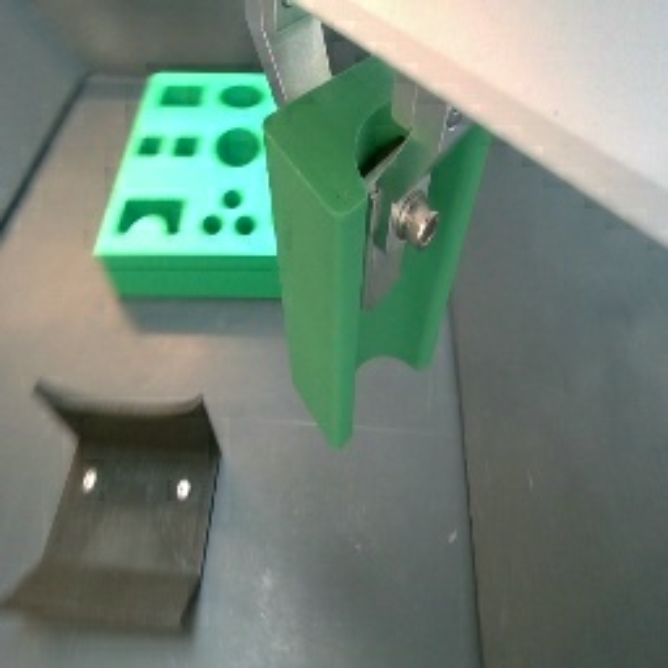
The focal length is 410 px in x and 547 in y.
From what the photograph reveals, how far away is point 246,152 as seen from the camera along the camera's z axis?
18.76 inches

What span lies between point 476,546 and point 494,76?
0.984ft

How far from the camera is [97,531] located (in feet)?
1.013

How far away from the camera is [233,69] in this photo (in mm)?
560

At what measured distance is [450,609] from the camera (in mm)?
300

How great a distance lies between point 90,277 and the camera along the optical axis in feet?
1.386

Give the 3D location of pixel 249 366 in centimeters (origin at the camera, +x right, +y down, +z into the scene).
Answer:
(-7.2, 2.3, 38.3)

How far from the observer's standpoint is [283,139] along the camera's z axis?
119 millimetres

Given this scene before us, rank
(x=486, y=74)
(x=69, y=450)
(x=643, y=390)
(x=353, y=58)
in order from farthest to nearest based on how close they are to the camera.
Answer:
1. (x=353, y=58)
2. (x=69, y=450)
3. (x=643, y=390)
4. (x=486, y=74)

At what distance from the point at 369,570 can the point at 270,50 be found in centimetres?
27.8

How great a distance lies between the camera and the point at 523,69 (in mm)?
64

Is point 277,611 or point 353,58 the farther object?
point 353,58

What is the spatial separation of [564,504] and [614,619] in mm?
54

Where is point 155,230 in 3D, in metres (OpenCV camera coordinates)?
(-0.163, -0.074, 0.386)

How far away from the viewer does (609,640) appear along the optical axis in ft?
0.762

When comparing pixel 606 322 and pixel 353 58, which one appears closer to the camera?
pixel 606 322

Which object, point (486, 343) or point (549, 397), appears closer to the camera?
point (549, 397)

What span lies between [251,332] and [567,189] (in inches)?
11.92

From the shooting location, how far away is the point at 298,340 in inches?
6.45

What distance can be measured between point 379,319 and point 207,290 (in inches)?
10.67

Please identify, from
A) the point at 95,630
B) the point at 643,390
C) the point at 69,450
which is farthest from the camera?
the point at 69,450

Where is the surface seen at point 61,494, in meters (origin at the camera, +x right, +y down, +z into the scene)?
(-0.214, 0.097, 0.326)

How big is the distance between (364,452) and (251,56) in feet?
1.417
